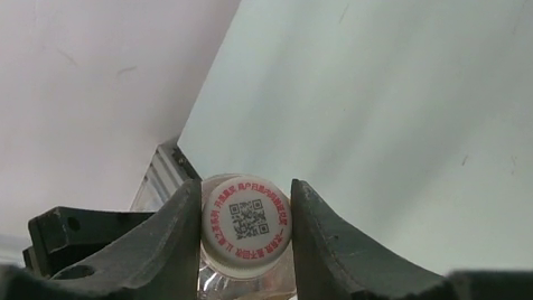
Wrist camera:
To grasp the white cap at (x=248, y=212), the gripper must open about 3 cm.
